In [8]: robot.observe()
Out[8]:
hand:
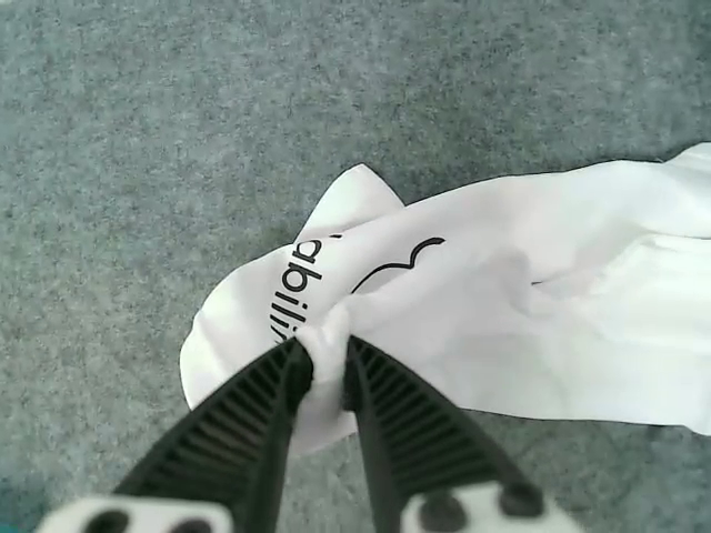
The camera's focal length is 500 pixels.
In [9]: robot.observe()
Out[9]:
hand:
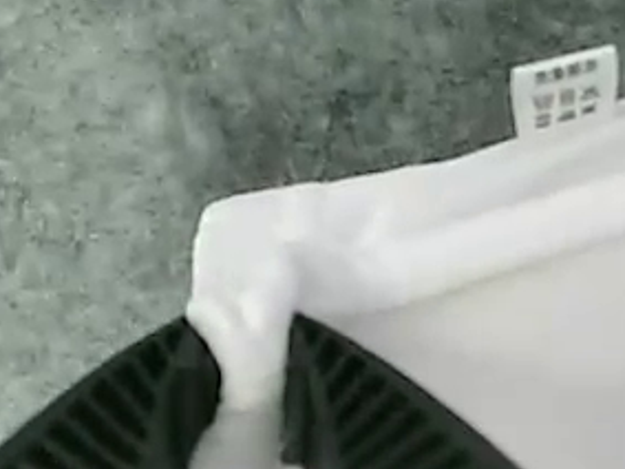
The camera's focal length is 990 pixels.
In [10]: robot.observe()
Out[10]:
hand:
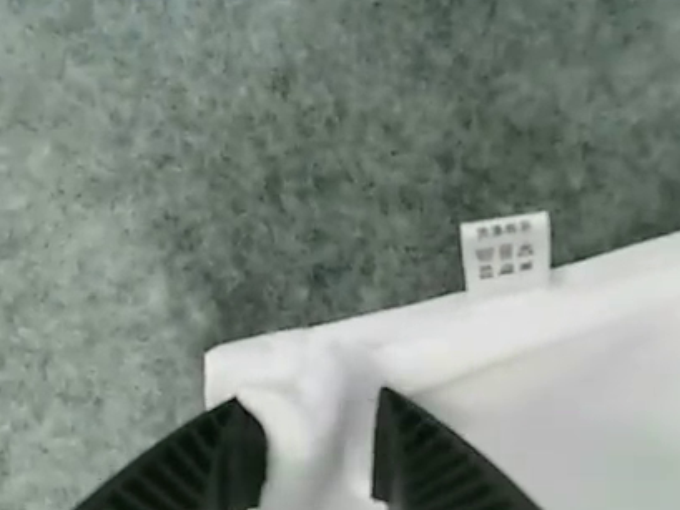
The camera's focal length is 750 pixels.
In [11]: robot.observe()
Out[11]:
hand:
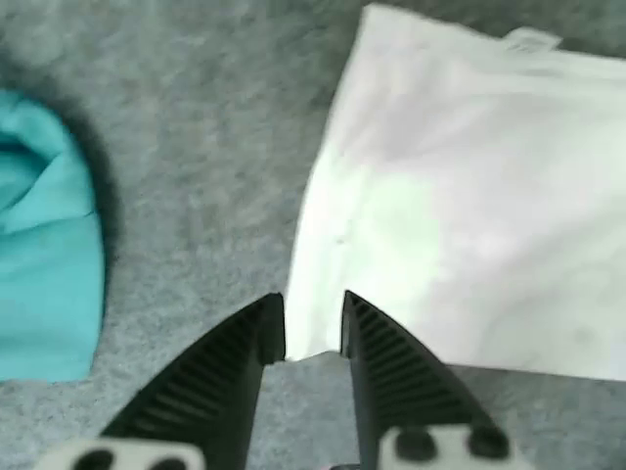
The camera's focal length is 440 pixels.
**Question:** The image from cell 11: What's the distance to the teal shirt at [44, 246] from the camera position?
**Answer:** Roughly 6.4in

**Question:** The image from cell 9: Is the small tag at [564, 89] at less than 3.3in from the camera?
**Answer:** No

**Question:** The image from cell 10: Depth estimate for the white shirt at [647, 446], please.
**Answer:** Roughly 5.1in

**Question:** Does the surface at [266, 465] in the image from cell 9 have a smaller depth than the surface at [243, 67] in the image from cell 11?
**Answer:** Yes

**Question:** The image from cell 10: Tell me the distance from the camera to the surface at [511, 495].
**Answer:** Roughly 3.9in

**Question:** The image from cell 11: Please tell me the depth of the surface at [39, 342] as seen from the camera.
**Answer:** Roughly 7.4in

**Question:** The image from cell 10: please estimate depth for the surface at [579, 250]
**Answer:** Roughly 5.1in

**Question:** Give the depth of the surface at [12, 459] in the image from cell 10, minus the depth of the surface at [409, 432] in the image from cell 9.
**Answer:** 1.1in

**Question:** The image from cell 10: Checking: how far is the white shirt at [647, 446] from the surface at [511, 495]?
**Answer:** Roughly 1.7in

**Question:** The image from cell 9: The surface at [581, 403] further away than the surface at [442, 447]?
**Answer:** Yes

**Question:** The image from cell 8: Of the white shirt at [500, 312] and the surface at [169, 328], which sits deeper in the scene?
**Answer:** The surface at [169, 328]

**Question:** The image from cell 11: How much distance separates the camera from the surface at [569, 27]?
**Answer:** Roughly 6.2in

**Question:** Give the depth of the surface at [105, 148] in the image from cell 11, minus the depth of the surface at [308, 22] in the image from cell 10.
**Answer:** 1.6in

